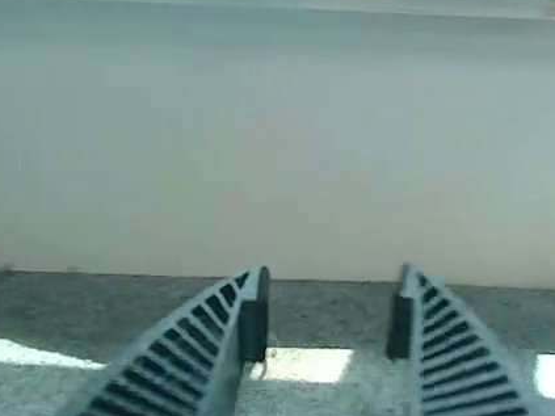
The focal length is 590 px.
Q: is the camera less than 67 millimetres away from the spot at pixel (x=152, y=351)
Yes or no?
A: No.
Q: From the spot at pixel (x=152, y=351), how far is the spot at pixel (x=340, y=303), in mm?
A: The distance of the spot at pixel (x=152, y=351) from the spot at pixel (x=340, y=303) is about 403 millimetres.
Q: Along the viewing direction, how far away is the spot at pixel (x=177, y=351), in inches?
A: The spot at pixel (x=177, y=351) sits 4.0 inches from the camera.
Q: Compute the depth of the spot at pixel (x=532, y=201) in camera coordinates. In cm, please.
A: Looking through the camera, the spot at pixel (x=532, y=201) is about 48.0 centimetres away.
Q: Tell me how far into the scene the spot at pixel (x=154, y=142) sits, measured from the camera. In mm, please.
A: From where the picture was taken, the spot at pixel (x=154, y=142) is about 492 millimetres away.
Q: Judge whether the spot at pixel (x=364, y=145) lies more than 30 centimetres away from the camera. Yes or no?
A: Yes.
